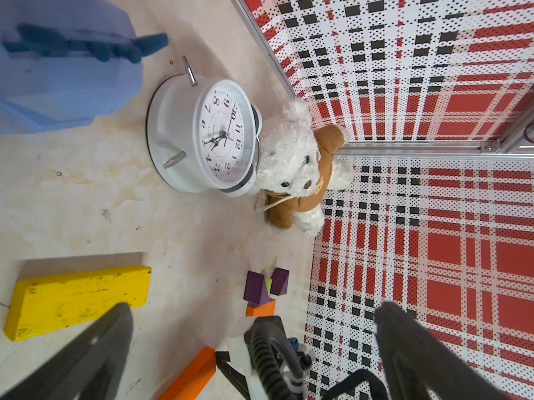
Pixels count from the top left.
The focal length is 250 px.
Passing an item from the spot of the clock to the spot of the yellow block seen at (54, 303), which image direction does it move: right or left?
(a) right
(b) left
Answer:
(b)
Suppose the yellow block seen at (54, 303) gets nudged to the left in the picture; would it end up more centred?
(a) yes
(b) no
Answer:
(b)
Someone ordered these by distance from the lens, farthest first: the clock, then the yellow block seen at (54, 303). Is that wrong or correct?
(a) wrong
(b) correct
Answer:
(b)
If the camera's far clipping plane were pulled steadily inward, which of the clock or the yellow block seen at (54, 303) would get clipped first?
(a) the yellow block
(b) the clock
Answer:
(b)
